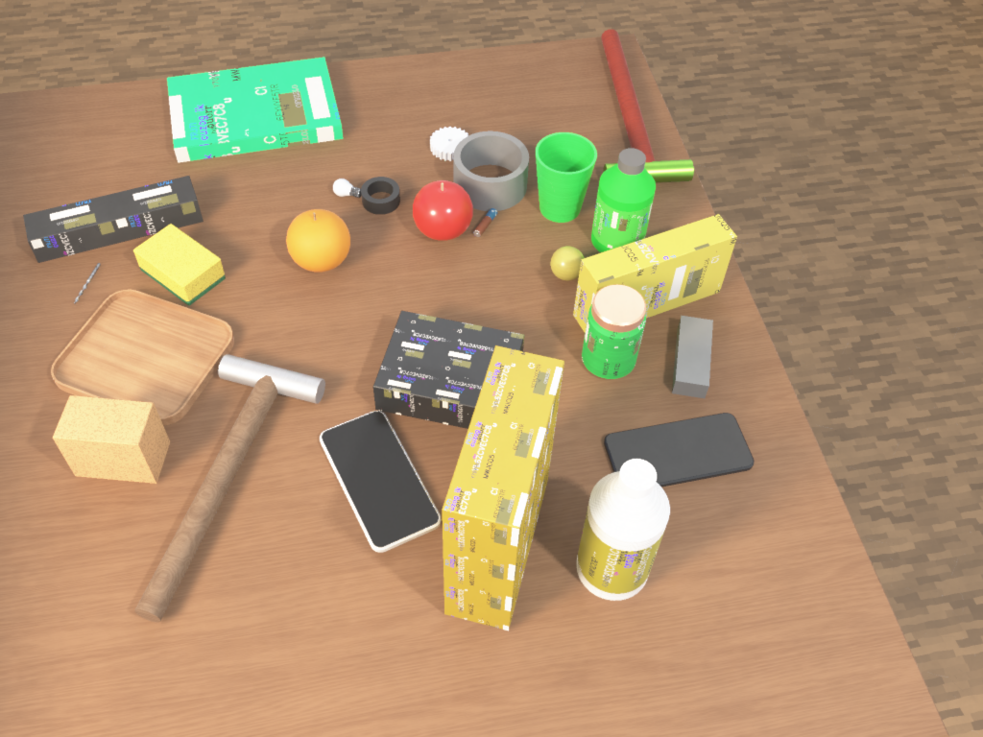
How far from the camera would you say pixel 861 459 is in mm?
1946

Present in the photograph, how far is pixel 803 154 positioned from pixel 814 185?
110 mm

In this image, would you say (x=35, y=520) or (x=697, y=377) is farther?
(x=697, y=377)

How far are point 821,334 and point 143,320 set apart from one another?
4.821 feet

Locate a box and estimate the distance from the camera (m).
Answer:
(111,219), 1.176 m

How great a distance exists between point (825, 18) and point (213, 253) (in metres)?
2.22

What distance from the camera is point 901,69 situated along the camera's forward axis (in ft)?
8.76

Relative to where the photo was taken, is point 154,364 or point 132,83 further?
point 132,83

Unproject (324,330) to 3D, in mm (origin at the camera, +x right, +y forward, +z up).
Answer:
(-186, 1134, 42)

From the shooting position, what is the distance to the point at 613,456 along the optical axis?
1037 mm

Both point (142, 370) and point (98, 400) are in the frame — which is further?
point (142, 370)

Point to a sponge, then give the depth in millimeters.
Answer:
(179,264), 1140 millimeters

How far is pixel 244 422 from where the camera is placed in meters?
1.03

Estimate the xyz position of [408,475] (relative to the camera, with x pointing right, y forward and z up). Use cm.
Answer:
(-8.3, 101.7, -10.7)

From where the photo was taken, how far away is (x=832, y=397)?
2031 mm

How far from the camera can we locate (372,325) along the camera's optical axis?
114.0 centimetres

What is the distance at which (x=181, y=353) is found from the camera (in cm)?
110.6

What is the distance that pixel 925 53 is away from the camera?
271.6 cm

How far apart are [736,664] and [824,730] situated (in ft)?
0.29
